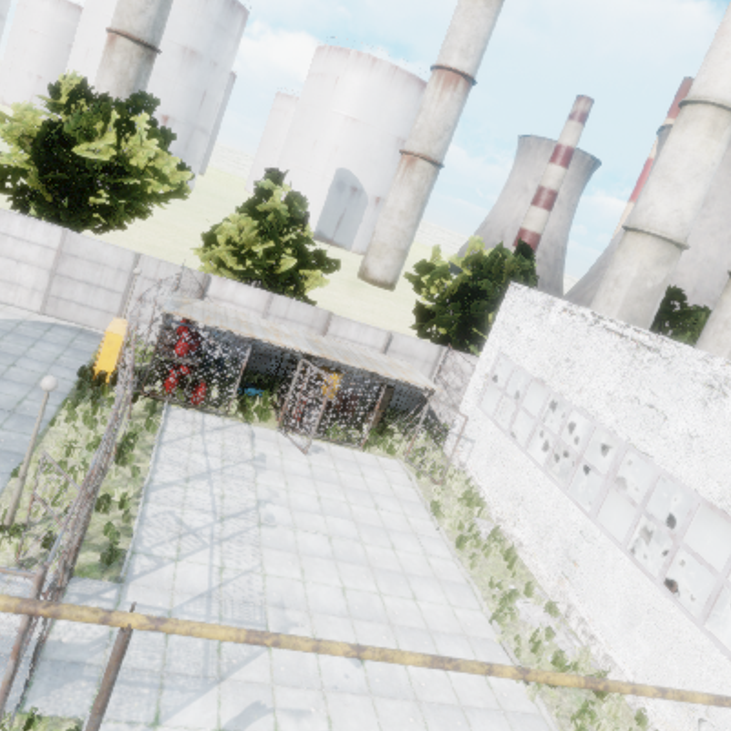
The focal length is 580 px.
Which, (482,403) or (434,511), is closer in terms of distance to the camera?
(434,511)

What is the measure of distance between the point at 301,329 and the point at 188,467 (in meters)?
10.7

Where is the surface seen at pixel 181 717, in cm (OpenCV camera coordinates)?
(-300, 563, 1024)

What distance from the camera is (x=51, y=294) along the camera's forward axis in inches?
936

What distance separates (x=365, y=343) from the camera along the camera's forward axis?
2747 cm

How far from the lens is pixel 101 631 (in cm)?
1114

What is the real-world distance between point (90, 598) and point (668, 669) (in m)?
12.5

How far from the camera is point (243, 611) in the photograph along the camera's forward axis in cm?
1292

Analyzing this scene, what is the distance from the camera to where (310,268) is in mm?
27868

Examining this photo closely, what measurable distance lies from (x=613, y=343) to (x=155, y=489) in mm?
13802

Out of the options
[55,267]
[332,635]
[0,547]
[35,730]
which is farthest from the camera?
[55,267]

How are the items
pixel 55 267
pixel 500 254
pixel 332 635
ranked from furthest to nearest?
pixel 500 254 > pixel 55 267 > pixel 332 635

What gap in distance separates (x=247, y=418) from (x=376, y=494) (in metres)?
5.54

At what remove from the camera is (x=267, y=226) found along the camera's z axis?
27021mm

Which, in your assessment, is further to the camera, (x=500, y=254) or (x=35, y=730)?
(x=500, y=254)

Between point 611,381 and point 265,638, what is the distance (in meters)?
14.5

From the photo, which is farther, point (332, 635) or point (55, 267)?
point (55, 267)

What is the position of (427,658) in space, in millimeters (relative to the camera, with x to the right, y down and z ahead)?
(646, 3015, 6523)

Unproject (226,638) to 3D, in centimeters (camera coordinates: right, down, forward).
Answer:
(-130, 252, 583)

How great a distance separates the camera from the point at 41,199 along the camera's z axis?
2445cm

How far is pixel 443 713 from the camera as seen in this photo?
12.4 metres

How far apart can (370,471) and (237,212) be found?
13143mm

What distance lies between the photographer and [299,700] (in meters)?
11.4
